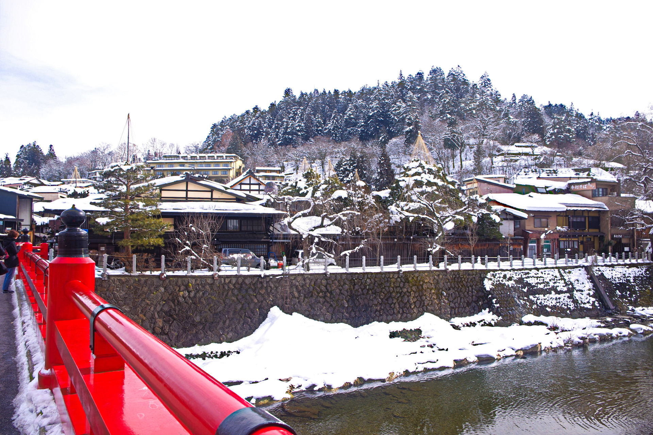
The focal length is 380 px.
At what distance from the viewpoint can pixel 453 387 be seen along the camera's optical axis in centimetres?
1362

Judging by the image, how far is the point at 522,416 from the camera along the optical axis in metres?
11.8

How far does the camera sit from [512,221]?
1280 inches

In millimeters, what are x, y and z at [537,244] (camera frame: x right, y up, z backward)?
(18708, -2393, -33438)

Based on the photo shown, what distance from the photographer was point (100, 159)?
75.8 m

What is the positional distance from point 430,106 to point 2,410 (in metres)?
73.1

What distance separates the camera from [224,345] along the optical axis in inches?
607

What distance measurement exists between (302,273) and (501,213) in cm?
2102

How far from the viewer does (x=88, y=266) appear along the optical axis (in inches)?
115

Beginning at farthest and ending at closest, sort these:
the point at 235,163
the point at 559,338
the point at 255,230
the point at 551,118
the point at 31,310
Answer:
the point at 551,118, the point at 235,163, the point at 255,230, the point at 559,338, the point at 31,310

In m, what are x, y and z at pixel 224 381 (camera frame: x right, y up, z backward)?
(-3.50, -5.65, -13.04)

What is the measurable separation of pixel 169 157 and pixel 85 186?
53.6 ft

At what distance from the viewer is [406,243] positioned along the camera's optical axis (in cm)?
2658

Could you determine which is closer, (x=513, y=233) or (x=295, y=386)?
(x=295, y=386)

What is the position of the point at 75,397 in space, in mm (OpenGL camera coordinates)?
(-1682, -1208, -2529)

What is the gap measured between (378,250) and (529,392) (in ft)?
42.3

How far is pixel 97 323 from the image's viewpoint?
1.96 m

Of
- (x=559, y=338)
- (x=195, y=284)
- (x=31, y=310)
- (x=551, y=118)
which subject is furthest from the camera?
(x=551, y=118)

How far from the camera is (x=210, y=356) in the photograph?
1476 centimetres

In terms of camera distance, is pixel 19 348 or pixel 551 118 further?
pixel 551 118

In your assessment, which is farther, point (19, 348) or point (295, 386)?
point (295, 386)

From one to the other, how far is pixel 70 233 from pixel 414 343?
657 inches

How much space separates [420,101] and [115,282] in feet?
222
